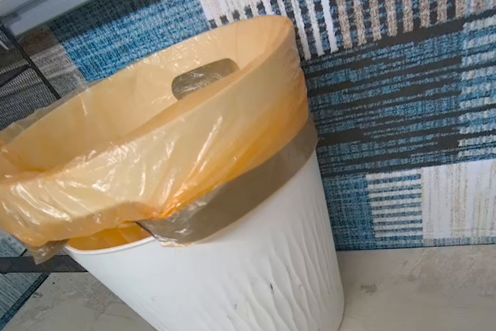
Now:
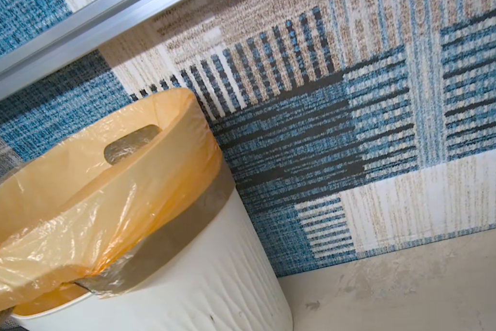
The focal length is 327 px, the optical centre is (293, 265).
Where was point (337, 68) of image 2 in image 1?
[458, 14]
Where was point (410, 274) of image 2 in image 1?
[487, 275]
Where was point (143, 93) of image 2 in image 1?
[223, 20]
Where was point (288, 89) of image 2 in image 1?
[391, 34]
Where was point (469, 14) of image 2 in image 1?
out of view
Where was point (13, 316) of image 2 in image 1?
[67, 248]
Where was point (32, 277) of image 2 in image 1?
[94, 209]
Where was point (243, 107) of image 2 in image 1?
[333, 51]
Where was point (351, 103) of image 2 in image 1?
[465, 61]
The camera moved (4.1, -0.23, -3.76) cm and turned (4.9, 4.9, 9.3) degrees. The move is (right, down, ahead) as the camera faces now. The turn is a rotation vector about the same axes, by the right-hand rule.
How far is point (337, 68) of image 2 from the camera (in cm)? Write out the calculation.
In image 1: (458, 14)
Lens distortion: small, but non-square pixels can throw off triangulation
Depth ≈ 36.2 cm
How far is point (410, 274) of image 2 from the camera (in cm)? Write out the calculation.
In image 1: (487, 275)
Lens distortion: small
With the camera's turn undone = (487, 275) rotated by (-4.9, -4.9, -9.3) degrees = (453, 274)
Disparity in x = 453 - 410 = 43 px
Pixels from centre = 453 - 293 = 160 px
Depth = (focal length × move right - pixels from centre × move ahead) / disparity = (327 × 4.1 - 160 × (-3.76)) / 43 = (1340.7 - (-601.6)) / 43 = 1942.3 / 43 = 45.2 cm
